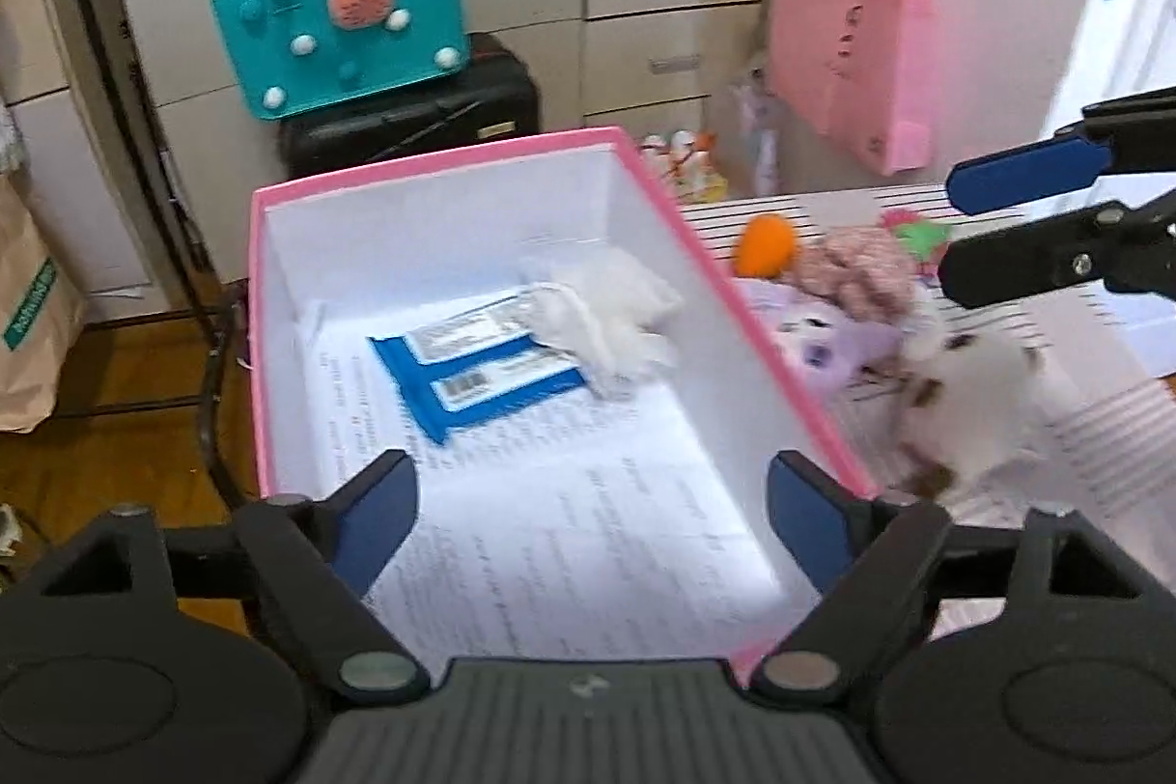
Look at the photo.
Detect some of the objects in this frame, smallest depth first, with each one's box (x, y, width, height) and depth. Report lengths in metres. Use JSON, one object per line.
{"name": "white and brown plush toy", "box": [897, 333, 145, 166], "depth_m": 0.334}
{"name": "white box with pink rim", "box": [249, 129, 624, 546], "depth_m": 0.340}
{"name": "white cloth", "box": [525, 246, 157, 152], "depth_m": 0.366}
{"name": "blue and white packet", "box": [370, 295, 215, 150], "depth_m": 0.387}
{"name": "purple plush toy", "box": [737, 279, 167, 122], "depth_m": 0.388}
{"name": "pink plush toy", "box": [787, 226, 132, 98], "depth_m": 0.400}
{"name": "orange toy", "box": [733, 213, 65, 66], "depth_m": 0.456}
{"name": "black suitcase", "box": [278, 34, 263, 145], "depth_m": 0.928}

